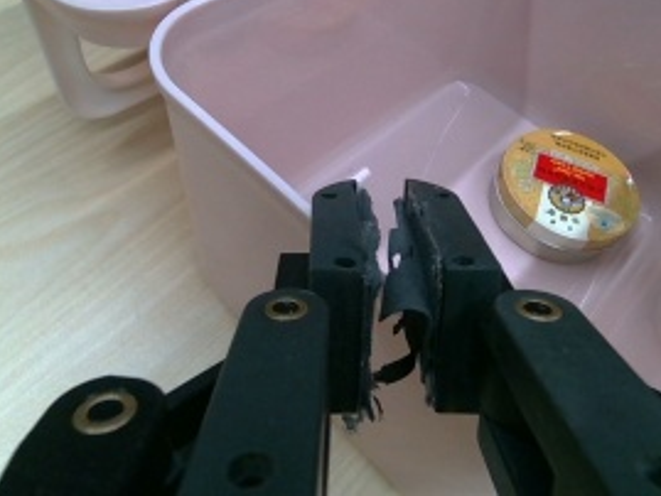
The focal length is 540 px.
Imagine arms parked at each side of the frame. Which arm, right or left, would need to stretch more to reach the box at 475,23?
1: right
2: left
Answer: 2
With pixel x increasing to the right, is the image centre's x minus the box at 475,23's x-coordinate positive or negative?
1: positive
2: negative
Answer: 2
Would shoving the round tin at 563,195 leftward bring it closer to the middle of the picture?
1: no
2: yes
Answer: 2
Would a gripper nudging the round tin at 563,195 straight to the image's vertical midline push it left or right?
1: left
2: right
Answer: 1
